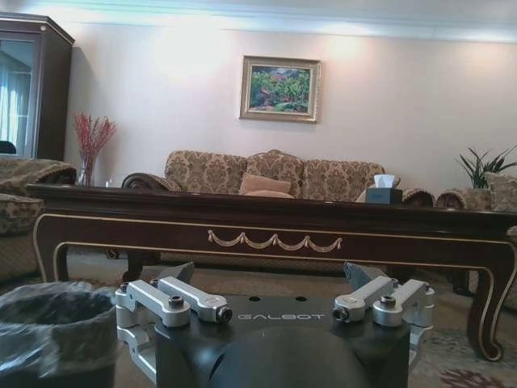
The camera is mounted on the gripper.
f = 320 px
For the framed painting, the width is 2.6 feet.
From where the picture was taken, the framed painting is about 10.8 feet away.
